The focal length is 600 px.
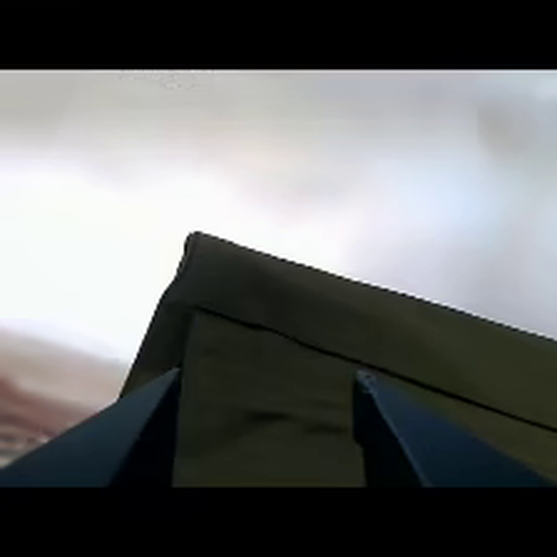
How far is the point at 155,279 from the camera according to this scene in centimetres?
31.3

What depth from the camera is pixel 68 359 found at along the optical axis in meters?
0.311

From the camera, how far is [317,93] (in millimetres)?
316

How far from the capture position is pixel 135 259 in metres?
0.308

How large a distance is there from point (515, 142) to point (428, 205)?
2.64 inches

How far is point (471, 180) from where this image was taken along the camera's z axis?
35.1 cm

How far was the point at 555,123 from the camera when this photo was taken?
0.360 metres

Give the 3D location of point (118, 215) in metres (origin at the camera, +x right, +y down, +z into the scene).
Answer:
(-0.071, -0.037, 0.302)

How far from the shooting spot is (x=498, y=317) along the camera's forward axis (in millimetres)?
374

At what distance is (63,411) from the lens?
316mm

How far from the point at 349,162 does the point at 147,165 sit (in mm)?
109

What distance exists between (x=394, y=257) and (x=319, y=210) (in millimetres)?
54

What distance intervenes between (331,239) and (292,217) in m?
0.027

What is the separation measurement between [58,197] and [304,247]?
131 mm

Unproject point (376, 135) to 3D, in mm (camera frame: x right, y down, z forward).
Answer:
(65, -84, 330)

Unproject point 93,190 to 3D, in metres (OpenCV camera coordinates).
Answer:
(-0.083, -0.049, 0.297)

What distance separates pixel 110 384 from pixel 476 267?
224 mm

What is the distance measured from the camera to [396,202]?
13.38 inches
